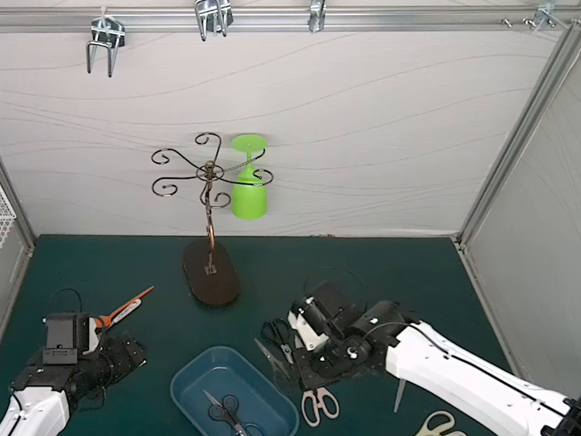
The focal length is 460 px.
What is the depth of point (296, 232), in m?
1.27
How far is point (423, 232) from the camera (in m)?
1.26
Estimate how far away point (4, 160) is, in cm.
107.2
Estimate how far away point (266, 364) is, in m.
0.82
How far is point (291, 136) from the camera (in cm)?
103.9
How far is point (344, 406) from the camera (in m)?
0.93
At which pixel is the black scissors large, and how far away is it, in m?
(239, 431), 0.883 m
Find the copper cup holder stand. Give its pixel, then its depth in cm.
(211, 270), 114.7 cm
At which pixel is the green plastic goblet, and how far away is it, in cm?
(248, 192), 100.7 cm
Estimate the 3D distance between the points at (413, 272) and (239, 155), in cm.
54.1
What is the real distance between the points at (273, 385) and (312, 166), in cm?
53.7
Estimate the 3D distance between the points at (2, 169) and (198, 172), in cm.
49.9
